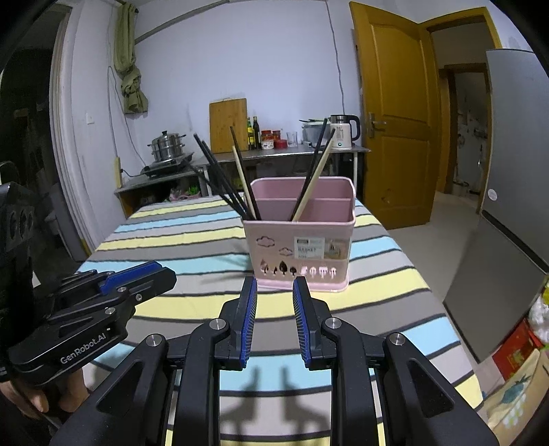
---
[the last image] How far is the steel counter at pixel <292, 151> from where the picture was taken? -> 4 feet
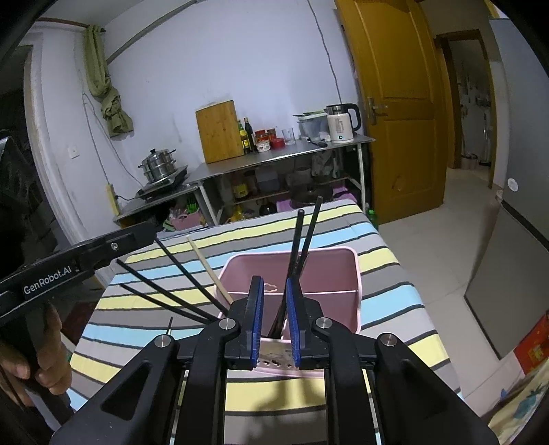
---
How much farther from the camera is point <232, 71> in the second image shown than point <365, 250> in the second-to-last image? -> 3 feet
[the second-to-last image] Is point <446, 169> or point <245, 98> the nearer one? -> point <245, 98>
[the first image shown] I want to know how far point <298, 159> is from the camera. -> 5 feet
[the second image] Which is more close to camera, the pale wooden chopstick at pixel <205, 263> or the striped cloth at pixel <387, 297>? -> the pale wooden chopstick
